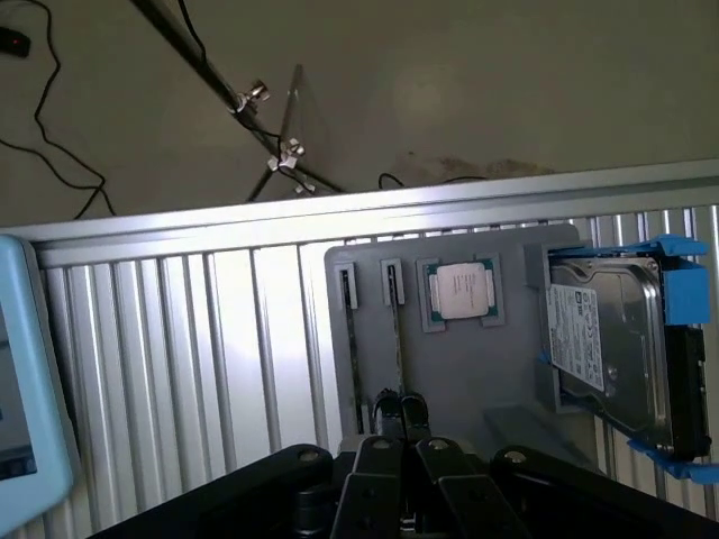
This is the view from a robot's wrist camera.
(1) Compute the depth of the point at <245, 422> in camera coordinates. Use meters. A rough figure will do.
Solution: Approximately 0.37 meters.
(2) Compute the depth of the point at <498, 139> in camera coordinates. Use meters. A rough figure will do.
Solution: Approximately 1.23 meters.
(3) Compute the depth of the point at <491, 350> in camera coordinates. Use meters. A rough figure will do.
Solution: Approximately 0.36 meters.
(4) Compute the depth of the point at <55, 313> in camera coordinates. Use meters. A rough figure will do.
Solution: Approximately 0.37 meters.
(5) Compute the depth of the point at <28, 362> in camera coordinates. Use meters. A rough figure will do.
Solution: Approximately 0.33 meters.
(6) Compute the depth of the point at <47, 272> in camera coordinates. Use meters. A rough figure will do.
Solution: Approximately 0.36 meters.
